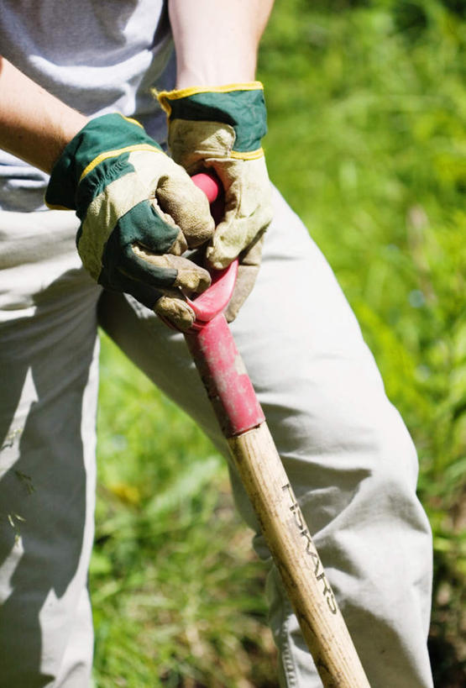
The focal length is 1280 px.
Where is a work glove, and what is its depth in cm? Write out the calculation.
Position in the image: (234, 164)
Edges: (211, 88), (234, 317)
Size in pixels = √((234 - 211)² + (317 - 88)²) = 230 px
True size ≈ 21.6 cm
Depth = focal length × true size / size in pixels = 1280 × 21.6 / 230 = 120.2 cm
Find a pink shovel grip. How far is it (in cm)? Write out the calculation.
Position in the image: (222, 348)
Edges: (197, 176), (233, 436)
Size in pixels = √((233 - 197)² + (436 - 176)²) = 262 px
True size ≈ 23.9 cm
Depth = focal length × true size / size in pixels = 1280 × 23.9 / 262 = 116.8 cm
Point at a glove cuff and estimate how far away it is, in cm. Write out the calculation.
Position in the image: (93, 154)
Edges: (45, 195), (134, 119)
Size in pixels = √((134 - 45)² + (195 - 119)²) = 117 px
True size ≈ 10.3 cm
Depth = focal length × true size / size in pixels = 1280 × 10.3 / 117 = 112.7 cm
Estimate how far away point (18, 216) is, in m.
1.21
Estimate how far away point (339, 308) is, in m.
1.28
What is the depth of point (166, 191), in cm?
112.4
